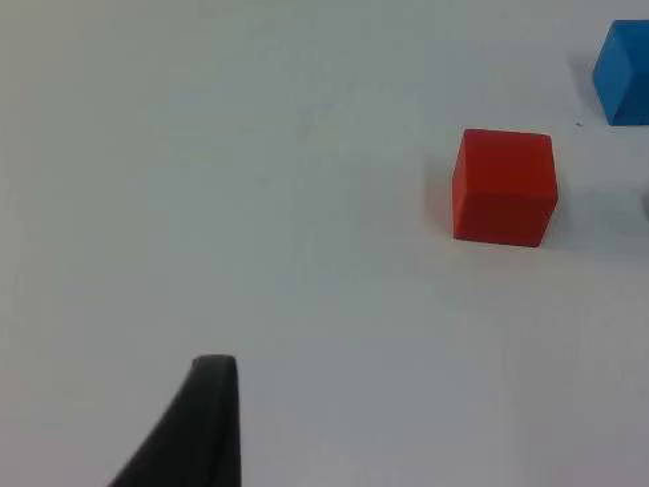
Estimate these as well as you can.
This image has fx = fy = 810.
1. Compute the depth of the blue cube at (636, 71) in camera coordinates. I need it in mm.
503 mm
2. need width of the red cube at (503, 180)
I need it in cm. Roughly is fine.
6 cm
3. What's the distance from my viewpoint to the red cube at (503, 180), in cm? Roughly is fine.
45 cm
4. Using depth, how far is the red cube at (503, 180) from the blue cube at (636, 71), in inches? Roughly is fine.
5 in
